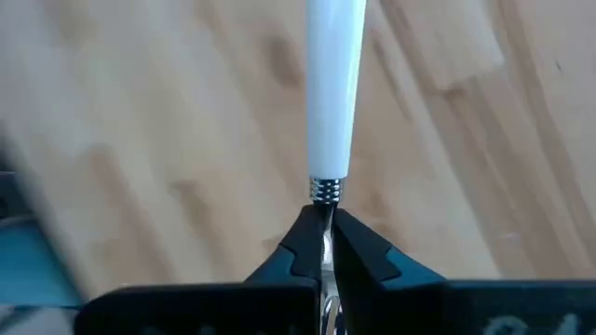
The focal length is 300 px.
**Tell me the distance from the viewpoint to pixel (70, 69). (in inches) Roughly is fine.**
Around 9 inches.

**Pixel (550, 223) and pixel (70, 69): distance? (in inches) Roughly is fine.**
Around 13 inches.

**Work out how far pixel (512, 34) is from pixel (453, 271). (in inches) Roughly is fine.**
Around 5 inches.

